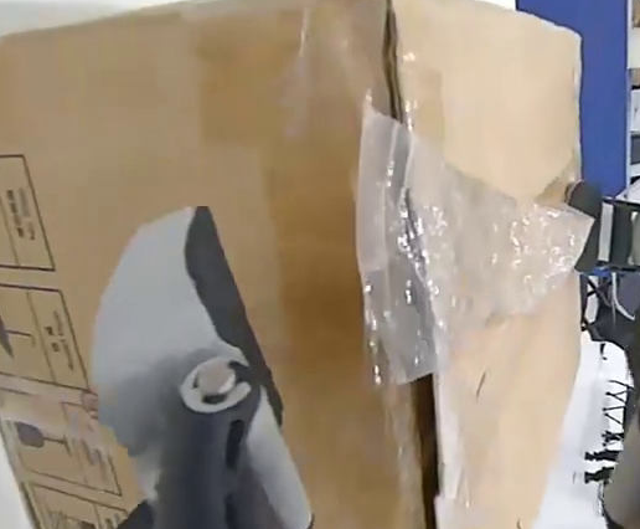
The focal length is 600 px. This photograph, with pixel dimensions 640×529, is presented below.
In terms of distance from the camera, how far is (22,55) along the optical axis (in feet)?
0.542

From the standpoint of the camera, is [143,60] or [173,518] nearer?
[173,518]

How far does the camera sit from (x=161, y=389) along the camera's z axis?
9.2cm

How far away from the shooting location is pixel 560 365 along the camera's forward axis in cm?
34.0

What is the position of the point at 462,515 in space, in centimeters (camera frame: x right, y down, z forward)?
(4.1, 7.4, 17.0)

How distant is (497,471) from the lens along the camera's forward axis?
0.221m

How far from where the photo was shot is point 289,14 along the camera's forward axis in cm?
12.4

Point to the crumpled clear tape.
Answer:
(438, 236)

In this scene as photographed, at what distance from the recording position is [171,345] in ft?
0.313

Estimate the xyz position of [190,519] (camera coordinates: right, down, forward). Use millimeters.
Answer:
(-15, 30, 75)

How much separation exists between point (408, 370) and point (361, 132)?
0.054 m

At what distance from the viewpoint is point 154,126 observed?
150mm

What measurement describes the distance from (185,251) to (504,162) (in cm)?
13.7

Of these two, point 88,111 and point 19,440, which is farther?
point 19,440

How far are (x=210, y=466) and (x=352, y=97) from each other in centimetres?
7.7

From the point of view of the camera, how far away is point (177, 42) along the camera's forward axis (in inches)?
5.50

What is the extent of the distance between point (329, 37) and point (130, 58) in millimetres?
52
